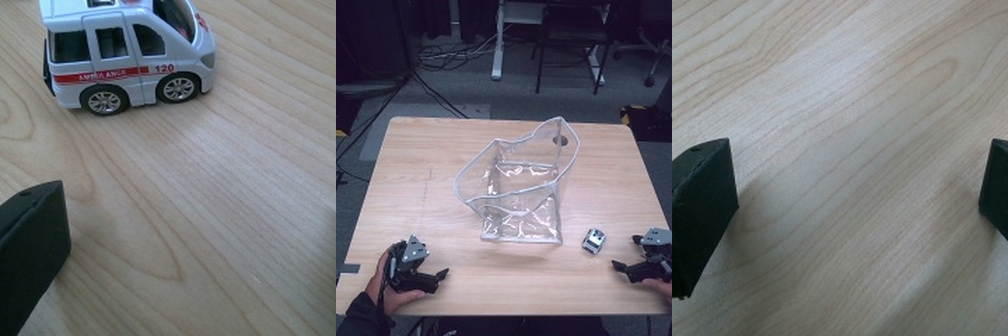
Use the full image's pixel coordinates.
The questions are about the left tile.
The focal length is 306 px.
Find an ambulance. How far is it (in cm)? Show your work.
Pixel: (125, 52)
Opposite edges: (44, 58), (215, 58)
Span in the image = 215 - 44 = 171 px
Physical span ≈ 6.0 cm
Depth = focal length · physical span / span in the image = 306 · 6.0 / 171 = 10.7 cm
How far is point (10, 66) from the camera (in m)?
0.13
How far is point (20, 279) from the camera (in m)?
0.06
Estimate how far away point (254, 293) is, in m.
0.09
